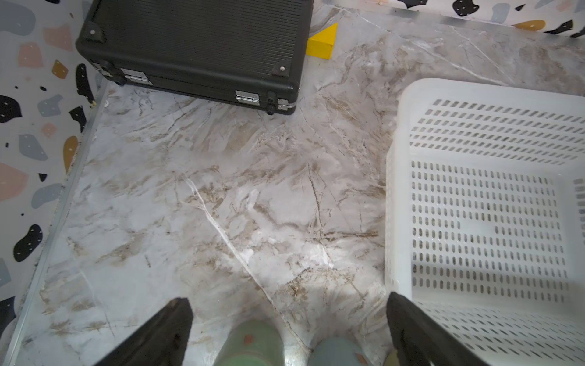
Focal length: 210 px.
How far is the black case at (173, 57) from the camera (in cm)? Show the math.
Physical span ≈ 29.2 cm
Edges: (83, 57), (304, 57)
Span in the image = 304 - 83 = 221 px
Distance from the camera = focal length · physical span / span in the image = 210 · 29.2 / 221 = 27.7 cm
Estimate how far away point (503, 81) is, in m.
0.35
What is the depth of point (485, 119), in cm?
25.1
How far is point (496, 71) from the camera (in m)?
0.36
